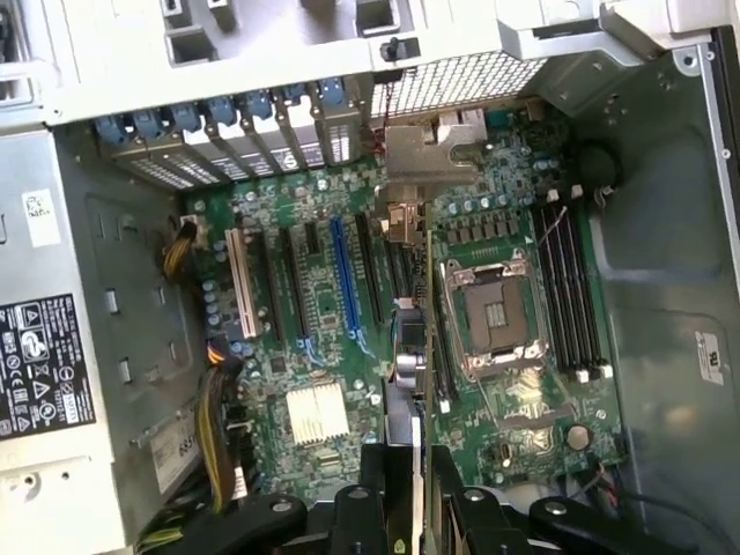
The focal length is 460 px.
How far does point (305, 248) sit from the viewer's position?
0.369m

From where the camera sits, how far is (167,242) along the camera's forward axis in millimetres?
336

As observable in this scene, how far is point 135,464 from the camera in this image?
241 millimetres

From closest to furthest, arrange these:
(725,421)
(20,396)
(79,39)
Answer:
(20,396)
(725,421)
(79,39)

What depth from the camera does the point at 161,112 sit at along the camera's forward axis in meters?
0.250

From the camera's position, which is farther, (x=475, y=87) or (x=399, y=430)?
(x=475, y=87)

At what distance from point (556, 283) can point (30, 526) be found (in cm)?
37.4

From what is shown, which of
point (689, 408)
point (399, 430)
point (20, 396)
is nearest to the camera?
point (399, 430)

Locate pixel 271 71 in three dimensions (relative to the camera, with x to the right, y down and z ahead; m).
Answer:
(-0.047, -0.101, 0.217)

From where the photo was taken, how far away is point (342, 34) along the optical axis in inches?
15.22

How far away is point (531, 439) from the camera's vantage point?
372 mm

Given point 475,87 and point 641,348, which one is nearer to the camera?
point 475,87

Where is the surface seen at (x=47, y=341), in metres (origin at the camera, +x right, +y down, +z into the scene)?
(-0.155, 0.028, 0.218)

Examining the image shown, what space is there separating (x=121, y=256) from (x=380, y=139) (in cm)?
19.9

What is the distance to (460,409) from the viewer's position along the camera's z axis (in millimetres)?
370

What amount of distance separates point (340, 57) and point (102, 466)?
23.0 cm

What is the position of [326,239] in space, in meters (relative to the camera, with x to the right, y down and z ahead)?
(-0.034, -0.035, 0.369)

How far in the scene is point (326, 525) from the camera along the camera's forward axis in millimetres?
92

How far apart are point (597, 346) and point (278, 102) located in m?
0.308

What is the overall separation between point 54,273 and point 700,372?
36.3 centimetres

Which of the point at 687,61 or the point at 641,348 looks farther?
the point at 641,348

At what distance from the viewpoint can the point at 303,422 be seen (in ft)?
1.176

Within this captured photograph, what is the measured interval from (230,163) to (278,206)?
0.062 metres
